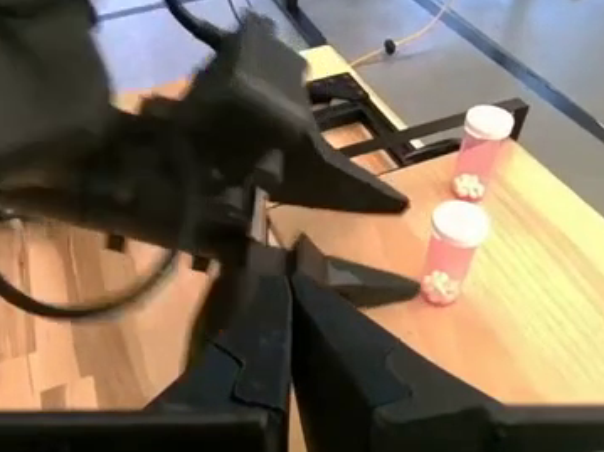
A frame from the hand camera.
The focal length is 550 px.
**Question:** Hey, which is nearer the camera, the point at column 344, row 348 or the point at column 335, row 231?
1) the point at column 344, row 348
2) the point at column 335, row 231
**Answer:** 1) the point at column 344, row 348

**Question:** Please report the distance between the lens and the point at column 268, row 321.
1) 0.042 meters
2) 0.022 meters
3) 0.082 meters
**Answer:** 3) 0.082 meters

**Question:** how far apart the point at column 155, row 111 and the point at column 155, row 17
1) 2.638 meters
2) 5.371 meters
**Answer:** 1) 2.638 meters

**Question:** How much extra distance from the camera does the point at column 155, row 17 have compared with the point at column 155, row 111?
1) 1.555 meters
2) 2.360 meters
**Answer:** 2) 2.360 meters

**Question:** what depth is the point at column 500, row 160 at
1) 0.407 meters
2) 0.879 meters
**Answer:** 1) 0.407 meters

**Question:** distance from camera to the point at column 253, row 209?
1) 0.485 meters
2) 1.903 meters
3) 0.244 meters
4) 0.960 meters
**Answer:** 3) 0.244 meters

**Question:** What distance separates the point at column 335, row 231 from the point at column 344, row 348?
1) 0.087 meters
2) 0.286 meters
3) 0.158 meters
**Answer:** 2) 0.286 meters

